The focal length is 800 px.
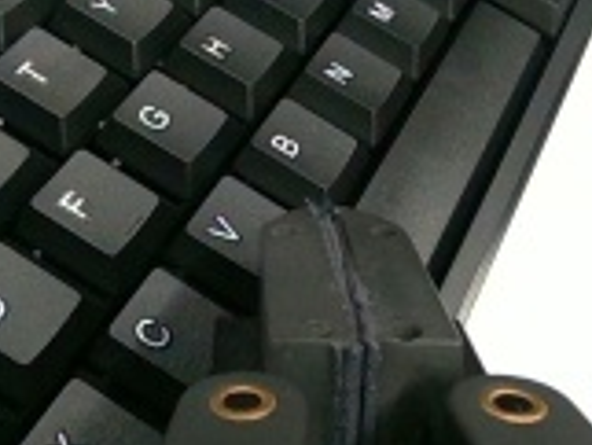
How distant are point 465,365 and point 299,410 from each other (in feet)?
0.064

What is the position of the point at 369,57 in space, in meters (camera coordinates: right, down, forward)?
(0.013, -0.029, 0.140)

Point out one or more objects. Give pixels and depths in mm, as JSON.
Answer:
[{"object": "keys", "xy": [31, 97], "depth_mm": 117}]

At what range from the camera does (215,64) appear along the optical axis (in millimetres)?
130

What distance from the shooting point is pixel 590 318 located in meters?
0.145

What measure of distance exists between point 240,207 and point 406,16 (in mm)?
55

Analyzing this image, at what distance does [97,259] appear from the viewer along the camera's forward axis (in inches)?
4.23

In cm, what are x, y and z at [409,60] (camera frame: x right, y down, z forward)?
(2.0, -2.9, 14.5)

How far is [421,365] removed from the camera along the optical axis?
76 millimetres

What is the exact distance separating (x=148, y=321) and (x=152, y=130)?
31 millimetres

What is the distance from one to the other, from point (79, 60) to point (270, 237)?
50mm

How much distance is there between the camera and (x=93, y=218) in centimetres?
11.0

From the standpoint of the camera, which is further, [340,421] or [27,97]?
[27,97]

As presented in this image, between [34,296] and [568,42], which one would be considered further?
[568,42]

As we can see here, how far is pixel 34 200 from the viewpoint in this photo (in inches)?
4.27

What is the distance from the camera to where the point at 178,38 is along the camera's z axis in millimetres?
136

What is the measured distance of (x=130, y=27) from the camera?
12.8 cm

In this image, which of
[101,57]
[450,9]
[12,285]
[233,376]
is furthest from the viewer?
[450,9]
